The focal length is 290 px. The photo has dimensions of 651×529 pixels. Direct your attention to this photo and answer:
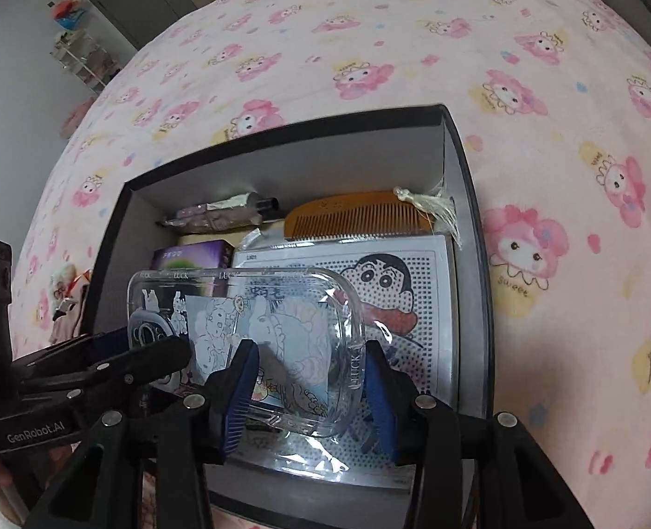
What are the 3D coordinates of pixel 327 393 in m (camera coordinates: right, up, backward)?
(0.001, -0.051, -0.106)

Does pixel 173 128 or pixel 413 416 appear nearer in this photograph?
pixel 413 416

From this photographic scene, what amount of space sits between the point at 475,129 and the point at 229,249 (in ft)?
0.88

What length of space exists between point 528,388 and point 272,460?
190 millimetres

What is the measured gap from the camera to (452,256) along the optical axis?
0.18m

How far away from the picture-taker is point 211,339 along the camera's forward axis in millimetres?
133

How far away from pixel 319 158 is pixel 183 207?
0.16m

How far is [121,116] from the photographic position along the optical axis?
0.51 m

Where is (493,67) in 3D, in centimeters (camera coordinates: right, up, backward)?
(21.8, 25.2, -25.4)

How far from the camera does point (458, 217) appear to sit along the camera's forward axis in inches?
6.98

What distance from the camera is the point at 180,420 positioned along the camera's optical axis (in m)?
0.06

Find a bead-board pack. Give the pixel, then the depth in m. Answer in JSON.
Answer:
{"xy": [429, 280], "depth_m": 0.182}

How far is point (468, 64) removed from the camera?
268 mm

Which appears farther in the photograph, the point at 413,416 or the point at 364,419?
the point at 364,419

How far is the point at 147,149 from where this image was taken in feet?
1.35

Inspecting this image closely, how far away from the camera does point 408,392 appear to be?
0.275 feet

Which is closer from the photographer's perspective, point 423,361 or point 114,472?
point 114,472

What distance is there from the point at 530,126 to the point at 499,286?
184mm
